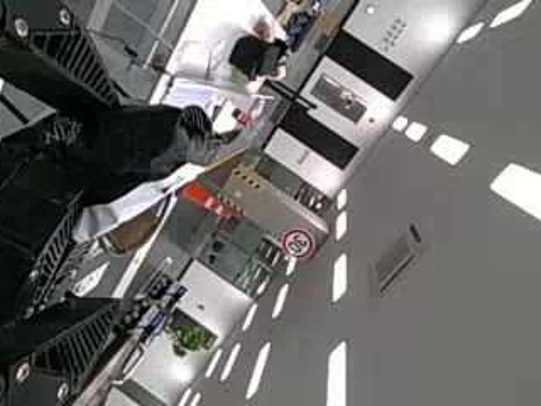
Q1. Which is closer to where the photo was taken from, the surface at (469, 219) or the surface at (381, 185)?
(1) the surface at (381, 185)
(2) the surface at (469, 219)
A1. (2)

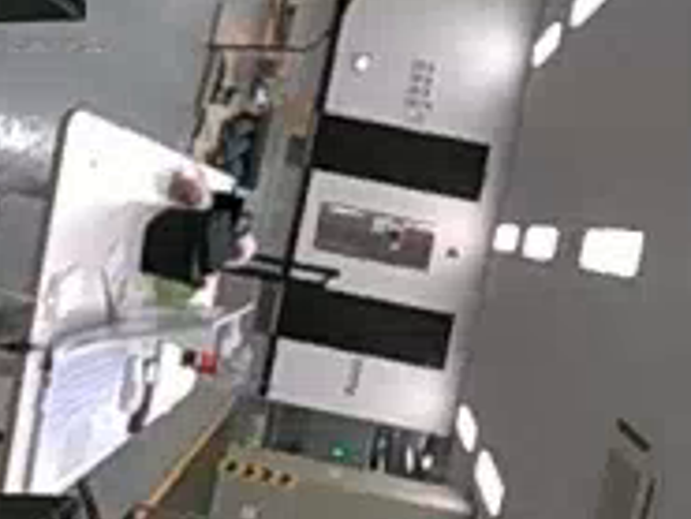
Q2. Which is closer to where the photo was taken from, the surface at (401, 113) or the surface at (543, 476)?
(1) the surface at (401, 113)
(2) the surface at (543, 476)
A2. (2)

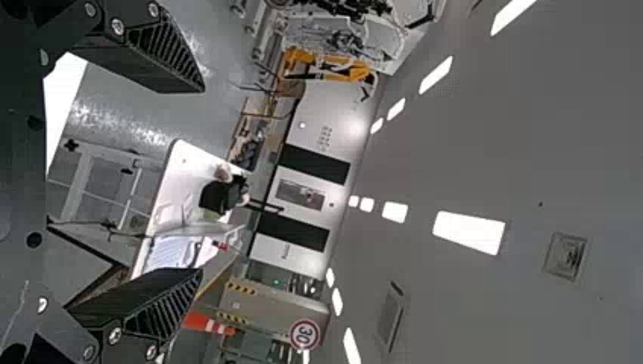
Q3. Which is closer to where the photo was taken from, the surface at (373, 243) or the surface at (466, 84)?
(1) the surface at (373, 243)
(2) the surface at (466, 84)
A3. (2)

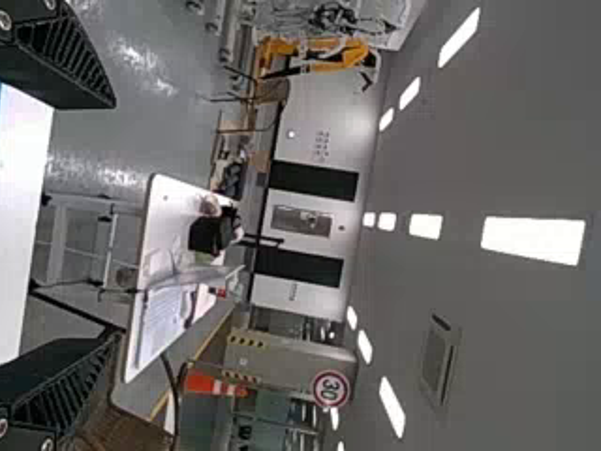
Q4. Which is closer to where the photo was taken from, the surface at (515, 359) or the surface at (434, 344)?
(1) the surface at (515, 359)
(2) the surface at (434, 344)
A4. (1)

